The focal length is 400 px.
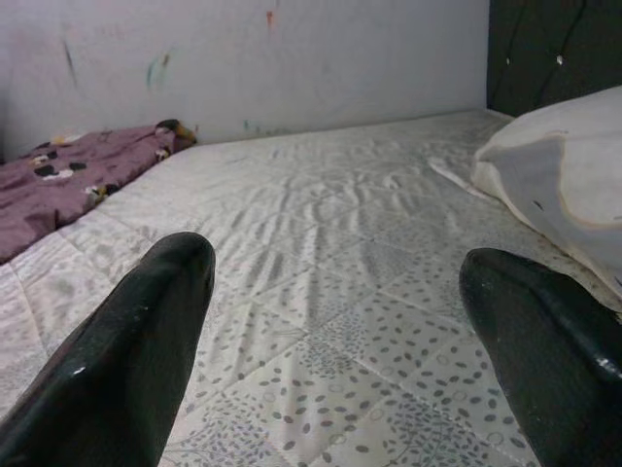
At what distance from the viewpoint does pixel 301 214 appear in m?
0.670

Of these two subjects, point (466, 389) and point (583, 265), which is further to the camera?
point (583, 265)

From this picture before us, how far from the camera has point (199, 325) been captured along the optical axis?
9.6 cm

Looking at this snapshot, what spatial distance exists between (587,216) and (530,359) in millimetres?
380

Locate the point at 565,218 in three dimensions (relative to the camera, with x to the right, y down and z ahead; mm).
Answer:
(268, -16, 415)

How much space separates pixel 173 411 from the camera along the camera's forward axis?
0.265 ft

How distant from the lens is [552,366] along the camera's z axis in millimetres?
67

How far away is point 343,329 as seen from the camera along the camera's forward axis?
37.8cm

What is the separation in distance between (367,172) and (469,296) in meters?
0.763

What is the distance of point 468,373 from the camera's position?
0.310 m

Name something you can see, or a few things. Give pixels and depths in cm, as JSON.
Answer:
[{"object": "pillow", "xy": [564, 175], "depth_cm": 42.4}]

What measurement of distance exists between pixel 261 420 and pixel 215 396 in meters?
0.050

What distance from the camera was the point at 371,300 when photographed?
1.368 ft

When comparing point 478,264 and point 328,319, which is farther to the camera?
point 328,319

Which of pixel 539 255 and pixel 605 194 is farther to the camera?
pixel 539 255

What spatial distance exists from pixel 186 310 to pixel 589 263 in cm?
43.4

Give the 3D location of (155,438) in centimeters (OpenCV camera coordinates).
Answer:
(-2.8, 3.7, 7.1)

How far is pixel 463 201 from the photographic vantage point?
0.644 metres
